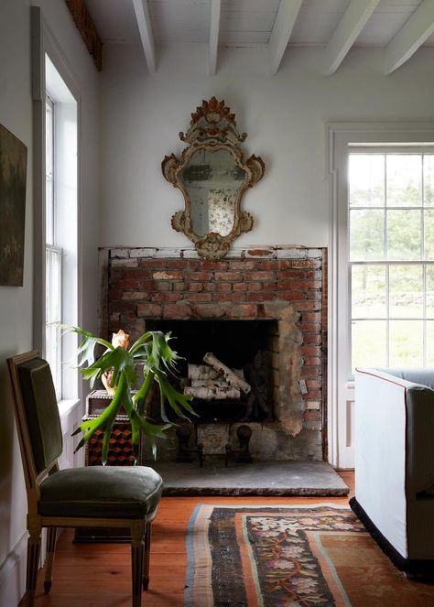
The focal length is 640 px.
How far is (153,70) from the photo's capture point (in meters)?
4.71

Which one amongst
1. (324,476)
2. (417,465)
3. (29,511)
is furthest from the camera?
(324,476)

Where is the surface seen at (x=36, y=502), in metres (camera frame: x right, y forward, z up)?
(-0.70, 2.47, -0.77)

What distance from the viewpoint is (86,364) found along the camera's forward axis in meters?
4.11

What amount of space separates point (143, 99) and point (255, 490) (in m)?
2.92

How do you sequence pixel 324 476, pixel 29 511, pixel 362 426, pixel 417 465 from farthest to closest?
pixel 324 476
pixel 362 426
pixel 417 465
pixel 29 511

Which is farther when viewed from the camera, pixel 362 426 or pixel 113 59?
pixel 113 59

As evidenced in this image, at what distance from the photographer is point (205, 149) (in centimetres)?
473

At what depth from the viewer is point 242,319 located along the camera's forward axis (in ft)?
15.8

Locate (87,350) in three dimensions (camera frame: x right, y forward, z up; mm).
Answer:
(-660, 3260, -238)

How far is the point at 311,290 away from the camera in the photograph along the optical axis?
481 centimetres

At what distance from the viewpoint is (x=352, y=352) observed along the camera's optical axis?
487 cm

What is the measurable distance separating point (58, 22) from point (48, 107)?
51 centimetres

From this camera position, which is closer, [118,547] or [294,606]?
[294,606]

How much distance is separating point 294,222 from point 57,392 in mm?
2152

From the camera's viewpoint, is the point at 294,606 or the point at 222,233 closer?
the point at 294,606

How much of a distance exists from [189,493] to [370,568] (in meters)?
1.43

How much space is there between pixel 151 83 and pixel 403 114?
6.23ft

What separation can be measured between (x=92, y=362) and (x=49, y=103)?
1.61 m

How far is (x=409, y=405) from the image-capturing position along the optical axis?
295 centimetres

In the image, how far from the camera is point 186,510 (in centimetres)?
389

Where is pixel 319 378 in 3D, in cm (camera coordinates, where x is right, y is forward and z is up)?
(77, 482, -57)

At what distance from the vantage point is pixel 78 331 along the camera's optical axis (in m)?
3.31
